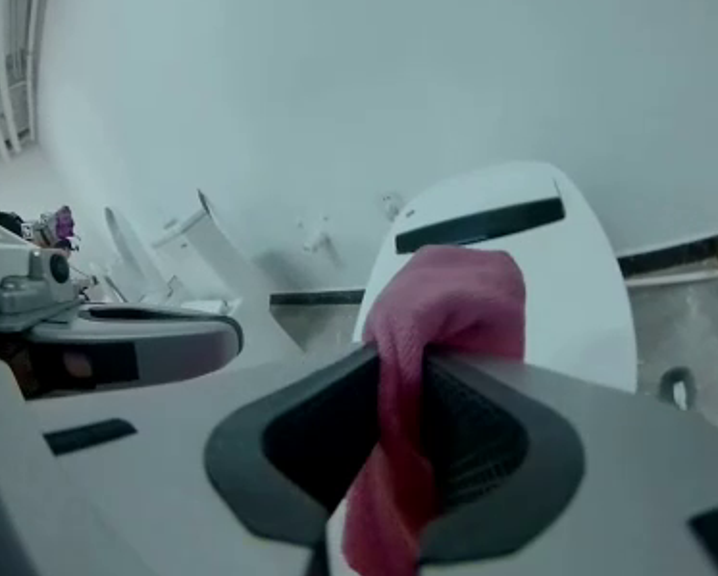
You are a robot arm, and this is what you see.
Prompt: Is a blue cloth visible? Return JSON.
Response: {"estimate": false}

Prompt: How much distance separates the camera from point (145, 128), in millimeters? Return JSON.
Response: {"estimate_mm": 1103}

